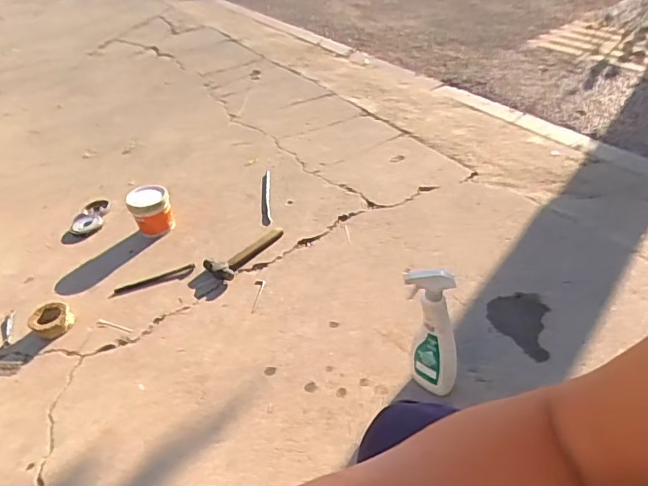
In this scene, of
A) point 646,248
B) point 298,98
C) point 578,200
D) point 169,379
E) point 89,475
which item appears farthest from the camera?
point 298,98

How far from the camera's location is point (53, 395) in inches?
43.97

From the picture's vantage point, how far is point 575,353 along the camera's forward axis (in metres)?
1.073

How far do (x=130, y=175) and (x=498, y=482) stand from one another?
5.727ft

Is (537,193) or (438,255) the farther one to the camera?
(537,193)

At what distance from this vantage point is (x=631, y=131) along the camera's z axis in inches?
71.18

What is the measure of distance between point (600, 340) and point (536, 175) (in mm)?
715

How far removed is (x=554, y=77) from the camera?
2330 mm

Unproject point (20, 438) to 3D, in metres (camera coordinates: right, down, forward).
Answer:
(-0.629, 0.407, 1.051)

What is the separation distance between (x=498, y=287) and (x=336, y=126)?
1060 millimetres

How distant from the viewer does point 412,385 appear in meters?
1.038

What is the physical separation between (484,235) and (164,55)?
1.981m

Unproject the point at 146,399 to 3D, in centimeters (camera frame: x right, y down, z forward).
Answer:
(-38.0, 33.5, 109.0)

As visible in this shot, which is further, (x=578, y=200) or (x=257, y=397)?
(x=578, y=200)

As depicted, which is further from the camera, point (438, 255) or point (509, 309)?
point (438, 255)

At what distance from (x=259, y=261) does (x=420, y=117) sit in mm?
1028

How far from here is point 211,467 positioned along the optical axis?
964mm

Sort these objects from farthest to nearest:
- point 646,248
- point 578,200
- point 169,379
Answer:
point 578,200, point 646,248, point 169,379

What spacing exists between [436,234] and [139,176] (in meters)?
1.079

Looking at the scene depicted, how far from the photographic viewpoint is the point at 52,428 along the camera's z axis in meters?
1.051

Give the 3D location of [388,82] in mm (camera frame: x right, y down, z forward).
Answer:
(305, -764, 2466)

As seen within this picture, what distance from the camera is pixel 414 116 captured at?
2.097m

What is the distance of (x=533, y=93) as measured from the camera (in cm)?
226.9
